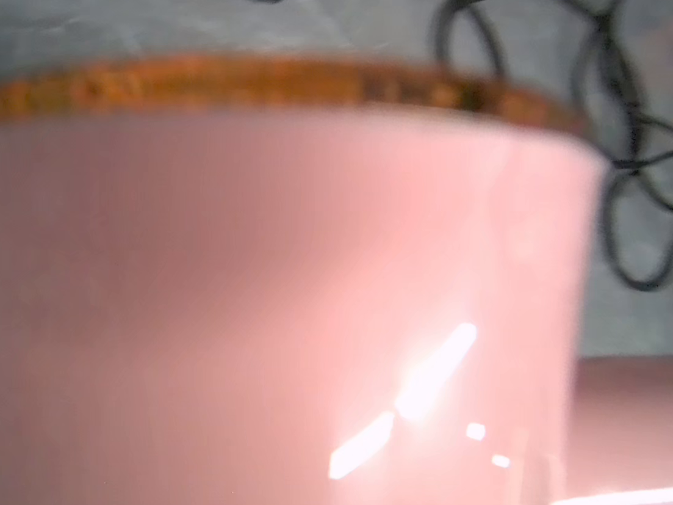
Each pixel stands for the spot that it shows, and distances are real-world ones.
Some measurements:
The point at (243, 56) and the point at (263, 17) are 2.5 centimetres apart.
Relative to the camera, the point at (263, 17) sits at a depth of 20.5 centimetres.
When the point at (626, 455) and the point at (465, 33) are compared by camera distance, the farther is the point at (465, 33).
